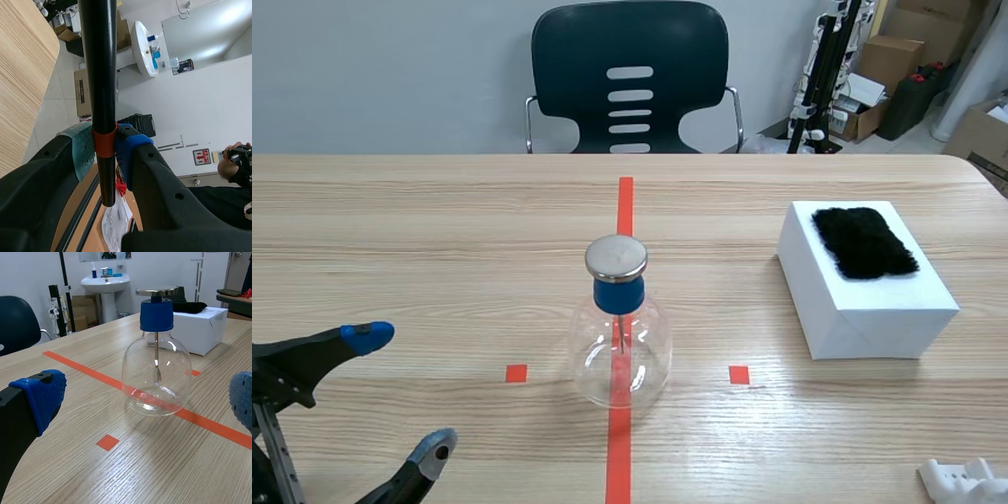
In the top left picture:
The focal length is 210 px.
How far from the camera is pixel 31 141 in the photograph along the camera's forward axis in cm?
128.8

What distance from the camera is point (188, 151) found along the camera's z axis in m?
2.191

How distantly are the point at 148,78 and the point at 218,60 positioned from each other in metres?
0.710

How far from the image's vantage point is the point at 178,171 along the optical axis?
7.351 feet

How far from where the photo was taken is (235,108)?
2018 millimetres

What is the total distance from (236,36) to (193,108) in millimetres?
793

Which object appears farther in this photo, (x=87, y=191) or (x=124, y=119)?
(x=124, y=119)

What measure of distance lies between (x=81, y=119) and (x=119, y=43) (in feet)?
2.908

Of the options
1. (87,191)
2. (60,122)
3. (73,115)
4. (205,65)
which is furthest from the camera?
(205,65)

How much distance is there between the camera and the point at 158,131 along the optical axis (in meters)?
2.250

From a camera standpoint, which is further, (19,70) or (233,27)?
(233,27)

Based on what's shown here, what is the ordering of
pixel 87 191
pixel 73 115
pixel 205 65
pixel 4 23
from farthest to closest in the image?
pixel 205 65
pixel 73 115
pixel 87 191
pixel 4 23

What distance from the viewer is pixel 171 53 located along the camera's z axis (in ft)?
6.979

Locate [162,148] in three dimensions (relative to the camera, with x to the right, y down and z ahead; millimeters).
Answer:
(350, 214, 1984)

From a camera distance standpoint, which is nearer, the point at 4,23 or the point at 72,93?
the point at 4,23

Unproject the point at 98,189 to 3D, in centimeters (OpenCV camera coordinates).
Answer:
(-7.2, 16.9, 54.9)

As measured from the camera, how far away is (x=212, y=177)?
2.169 meters

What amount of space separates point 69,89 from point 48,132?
0.535m

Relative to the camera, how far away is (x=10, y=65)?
365 millimetres

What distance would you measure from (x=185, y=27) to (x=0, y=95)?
2125mm

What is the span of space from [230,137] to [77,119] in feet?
4.953

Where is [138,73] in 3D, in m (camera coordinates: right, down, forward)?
(0.140, -0.572, 2.249)

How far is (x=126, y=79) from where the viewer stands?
2.298 meters
